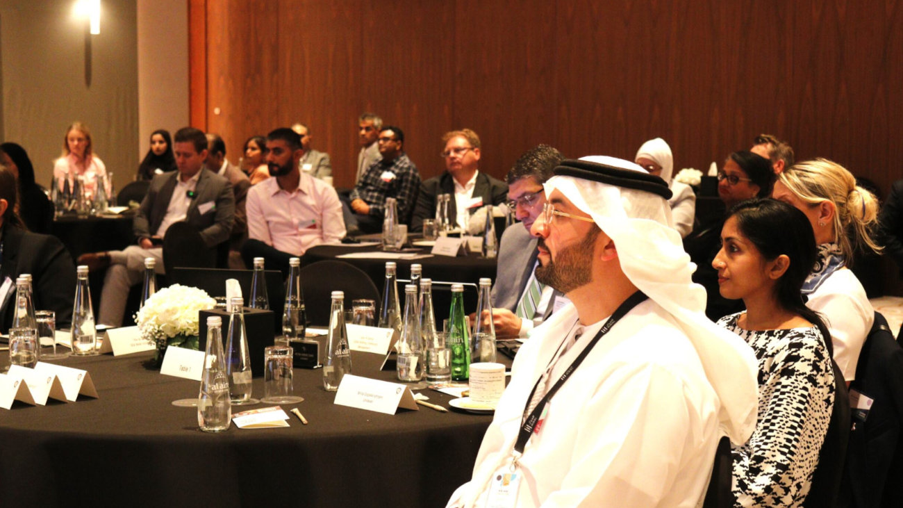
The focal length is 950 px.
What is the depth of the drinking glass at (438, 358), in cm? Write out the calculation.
Edges: (438, 332), (438, 384)
Actual size ≈ 15.1 cm
Size in the image = 384 − 332 = 52 px
Distance = focal length × actual size ÷ size in the image = 950 × 15.1 ÷ 52 = 275.9 cm
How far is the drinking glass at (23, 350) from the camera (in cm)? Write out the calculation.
Edges: (25, 327), (25, 367)
Actual size ≈ 11.7 cm
Size in the image = 367 − 327 = 40 px
Distance = focal length × actual size ÷ size in the image = 950 × 11.7 ÷ 40 = 277.9 cm
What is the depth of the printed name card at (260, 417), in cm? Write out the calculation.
Edges: (231, 419), (289, 416)
Actual size ≈ 13.7 cm
Size in the image = √((289 − 231)² + (419 − 416)²) = 58 px
Distance = focal length × actual size ÷ size in the image = 950 × 13.7 ÷ 58 = 224.4 cm
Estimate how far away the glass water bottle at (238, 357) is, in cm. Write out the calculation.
Edges: (232, 297), (243, 404)
Actual size ≈ 27.7 cm
Size in the image = √((243 − 232)² + (404 − 297)²) = 108 px
Distance = focal length × actual size ÷ size in the image = 950 × 27.7 ÷ 108 = 243.7 cm
